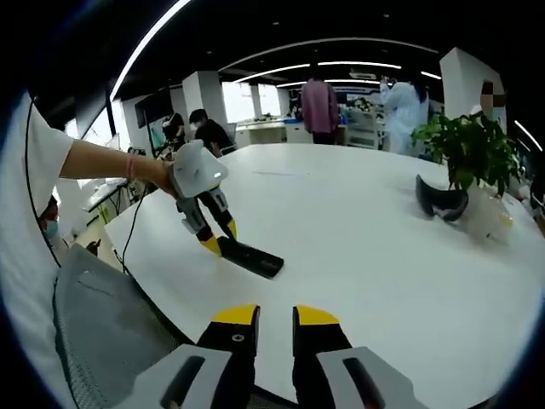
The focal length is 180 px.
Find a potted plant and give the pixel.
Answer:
(467, 147)

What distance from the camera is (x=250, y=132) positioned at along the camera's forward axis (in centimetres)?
304.1

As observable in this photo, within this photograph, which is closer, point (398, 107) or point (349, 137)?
point (398, 107)

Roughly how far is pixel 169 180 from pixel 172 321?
0.224 meters

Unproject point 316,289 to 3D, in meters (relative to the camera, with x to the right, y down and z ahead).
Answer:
(0.064, 0.106, 0.247)

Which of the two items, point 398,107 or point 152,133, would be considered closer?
point 398,107

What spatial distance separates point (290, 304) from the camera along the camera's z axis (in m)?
0.231

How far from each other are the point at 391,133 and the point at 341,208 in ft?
4.531

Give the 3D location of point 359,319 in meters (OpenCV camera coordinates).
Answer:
(0.114, 0.135, 0.191)

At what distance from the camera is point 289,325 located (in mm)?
205

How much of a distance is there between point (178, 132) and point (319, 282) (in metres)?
2.609

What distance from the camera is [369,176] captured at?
0.570 metres

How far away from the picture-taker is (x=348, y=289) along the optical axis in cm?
23.6

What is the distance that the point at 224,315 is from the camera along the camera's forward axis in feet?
0.314

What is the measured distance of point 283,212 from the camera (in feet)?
1.430

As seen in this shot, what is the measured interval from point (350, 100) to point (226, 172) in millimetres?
5516

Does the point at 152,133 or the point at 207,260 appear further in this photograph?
the point at 152,133

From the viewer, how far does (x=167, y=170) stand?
0.797 feet
